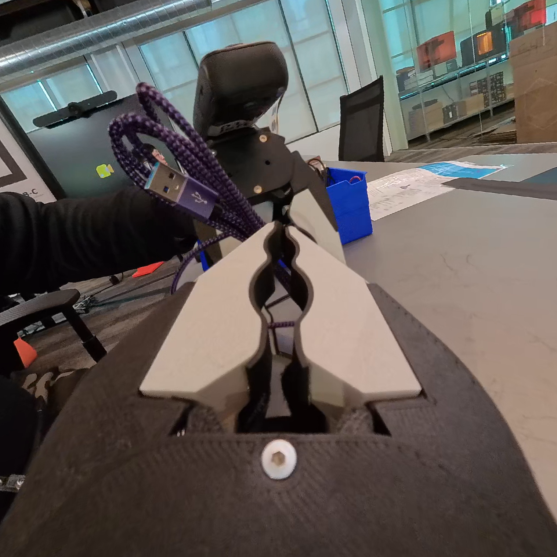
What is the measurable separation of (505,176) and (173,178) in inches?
23.67

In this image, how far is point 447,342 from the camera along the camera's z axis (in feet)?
0.801

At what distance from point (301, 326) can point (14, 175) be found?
853mm

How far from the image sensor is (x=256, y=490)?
0.160 ft

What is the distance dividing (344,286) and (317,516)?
6.0 cm

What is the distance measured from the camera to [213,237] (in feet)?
0.657

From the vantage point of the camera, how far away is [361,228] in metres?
0.483

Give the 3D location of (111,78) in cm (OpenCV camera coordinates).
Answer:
(-238.4, -286.3, 402.3)

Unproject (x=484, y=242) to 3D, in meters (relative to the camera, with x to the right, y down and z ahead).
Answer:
(0.248, -0.045, 0.348)

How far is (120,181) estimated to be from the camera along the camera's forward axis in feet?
11.342

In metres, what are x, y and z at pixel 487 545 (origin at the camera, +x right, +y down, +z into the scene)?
(0.029, 0.037, 0.044)

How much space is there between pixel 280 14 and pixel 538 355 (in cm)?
578.9

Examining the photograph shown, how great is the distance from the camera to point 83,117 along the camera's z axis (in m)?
3.220

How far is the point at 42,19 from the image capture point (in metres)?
3.455

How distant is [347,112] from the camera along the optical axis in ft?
5.620

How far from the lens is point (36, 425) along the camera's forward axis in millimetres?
335
